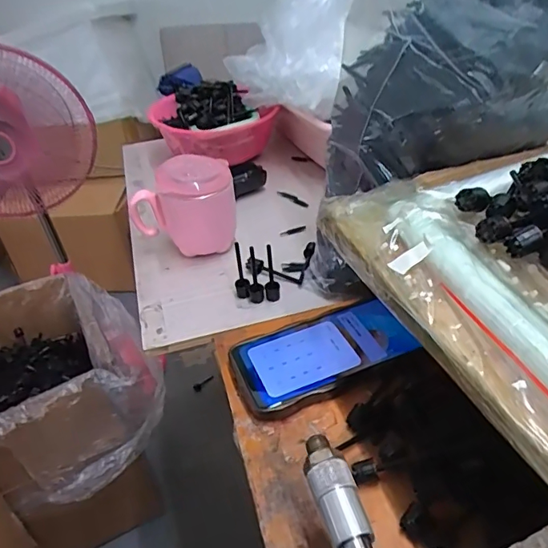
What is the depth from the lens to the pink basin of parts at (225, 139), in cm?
72.8
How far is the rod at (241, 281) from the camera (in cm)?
48.2
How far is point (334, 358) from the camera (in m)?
0.408
